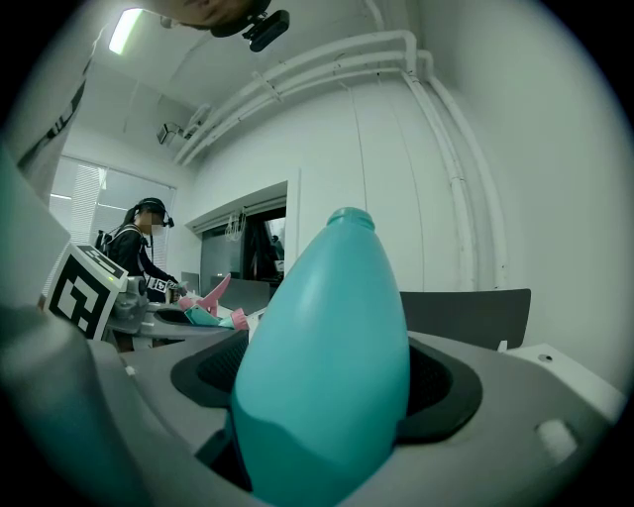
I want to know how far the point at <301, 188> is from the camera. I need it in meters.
1.023
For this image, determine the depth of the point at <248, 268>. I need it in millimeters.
1556
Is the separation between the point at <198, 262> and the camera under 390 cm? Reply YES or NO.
YES
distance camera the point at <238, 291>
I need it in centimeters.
93.7
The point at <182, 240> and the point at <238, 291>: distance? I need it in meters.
1.857
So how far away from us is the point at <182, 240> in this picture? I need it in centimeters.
185.5
